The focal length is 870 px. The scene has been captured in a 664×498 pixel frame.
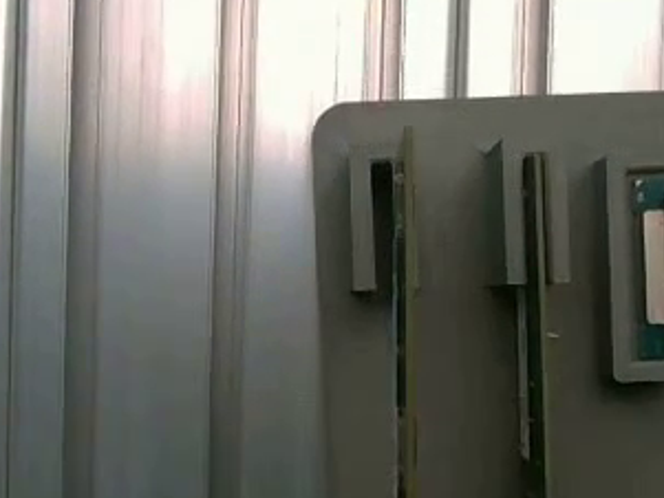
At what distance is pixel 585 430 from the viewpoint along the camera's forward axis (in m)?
0.223

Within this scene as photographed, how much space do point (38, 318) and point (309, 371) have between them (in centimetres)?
7.5

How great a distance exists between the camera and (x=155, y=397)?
233mm

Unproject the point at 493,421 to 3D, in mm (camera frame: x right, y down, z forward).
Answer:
(42, 45, 224)

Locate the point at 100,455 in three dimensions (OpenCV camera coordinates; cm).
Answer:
(-6.3, 5.6, 23.3)

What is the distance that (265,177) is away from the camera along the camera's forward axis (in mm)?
236

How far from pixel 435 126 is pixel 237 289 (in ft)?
0.224

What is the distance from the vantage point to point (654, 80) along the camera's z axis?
23.7cm

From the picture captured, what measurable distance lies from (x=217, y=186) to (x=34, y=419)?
81mm

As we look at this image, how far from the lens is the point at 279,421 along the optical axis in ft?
0.760

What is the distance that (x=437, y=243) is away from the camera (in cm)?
22.7

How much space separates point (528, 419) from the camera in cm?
21.3

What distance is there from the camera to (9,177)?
23.8 cm

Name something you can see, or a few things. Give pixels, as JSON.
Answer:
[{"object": "ram", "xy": [404, 349]}]

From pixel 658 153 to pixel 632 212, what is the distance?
22mm
